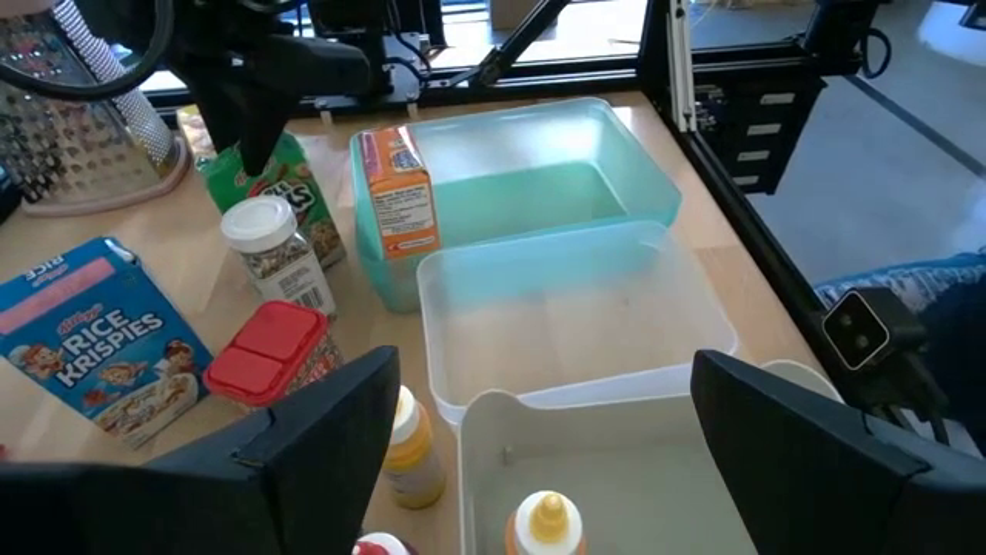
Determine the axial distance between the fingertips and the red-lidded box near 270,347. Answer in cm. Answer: 16
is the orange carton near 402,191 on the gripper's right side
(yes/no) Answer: No
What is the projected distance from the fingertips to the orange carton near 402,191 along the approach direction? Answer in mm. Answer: 234
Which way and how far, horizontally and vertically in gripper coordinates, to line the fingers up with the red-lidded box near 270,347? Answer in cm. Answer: left 14, down 8
